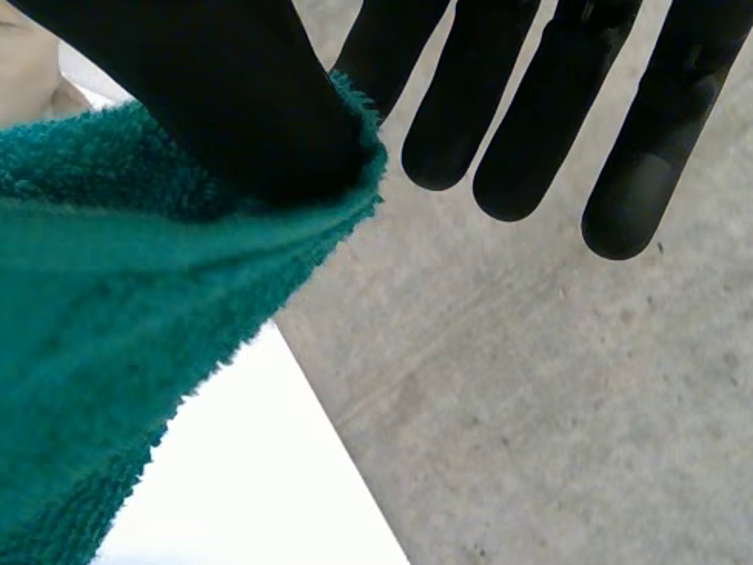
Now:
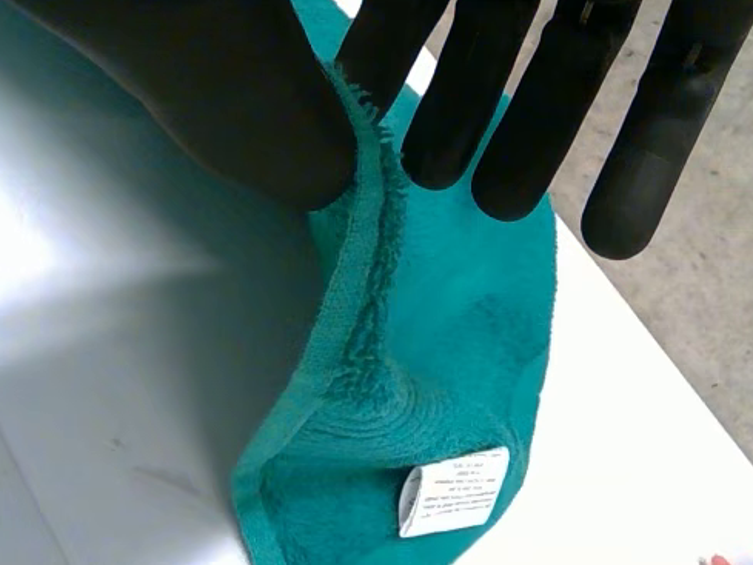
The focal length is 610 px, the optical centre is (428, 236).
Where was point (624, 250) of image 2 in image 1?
on the gripper
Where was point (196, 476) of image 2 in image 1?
out of view
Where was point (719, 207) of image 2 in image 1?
out of view
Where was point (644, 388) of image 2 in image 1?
out of view
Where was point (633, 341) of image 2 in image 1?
out of view
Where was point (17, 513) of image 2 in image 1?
out of view
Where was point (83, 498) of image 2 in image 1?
out of view
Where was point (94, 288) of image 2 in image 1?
out of view
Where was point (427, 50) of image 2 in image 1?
[311, 388]
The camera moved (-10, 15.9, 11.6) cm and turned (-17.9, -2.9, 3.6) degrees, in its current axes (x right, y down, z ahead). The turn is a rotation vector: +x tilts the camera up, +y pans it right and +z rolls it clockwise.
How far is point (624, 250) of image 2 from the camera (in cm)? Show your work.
Same point in image 1: it moves with the camera, so can't triangulate
Estimated depth: about 12.1 cm
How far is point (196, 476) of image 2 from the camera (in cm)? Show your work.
Same point in image 1: out of view, so can't triangulate
Estimated depth: about 16.3 cm
